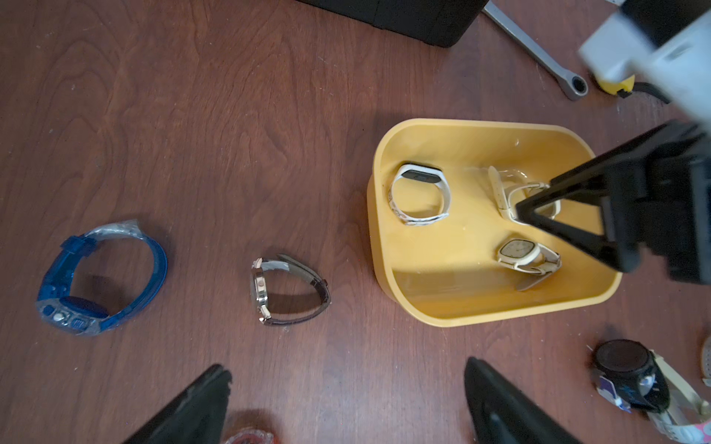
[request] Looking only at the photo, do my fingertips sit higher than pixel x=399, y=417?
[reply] Yes.
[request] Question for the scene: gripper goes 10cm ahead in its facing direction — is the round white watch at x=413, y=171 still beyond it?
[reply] Yes
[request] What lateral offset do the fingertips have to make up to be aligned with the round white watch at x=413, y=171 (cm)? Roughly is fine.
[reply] Around 7cm to the right.
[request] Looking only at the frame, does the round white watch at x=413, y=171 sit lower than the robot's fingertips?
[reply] No.
